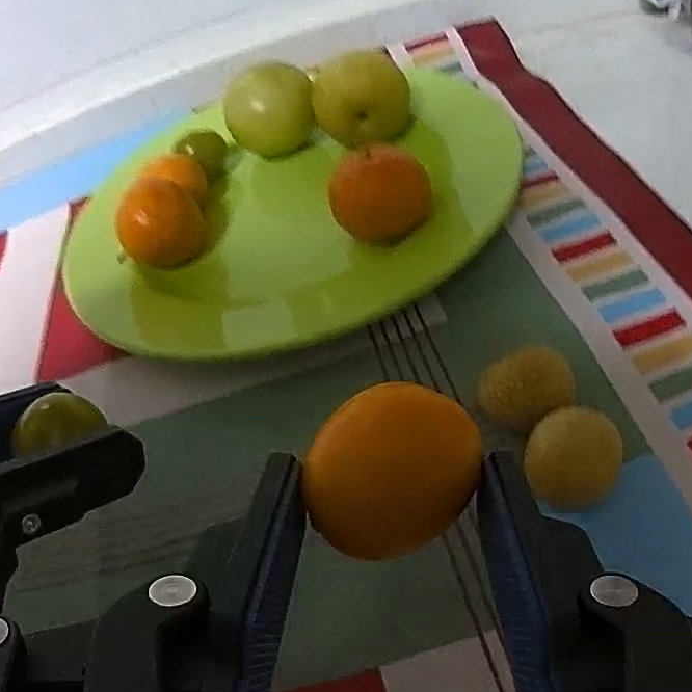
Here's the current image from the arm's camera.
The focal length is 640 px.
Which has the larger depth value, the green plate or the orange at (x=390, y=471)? the green plate
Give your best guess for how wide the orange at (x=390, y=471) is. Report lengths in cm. approximately 3.4 cm
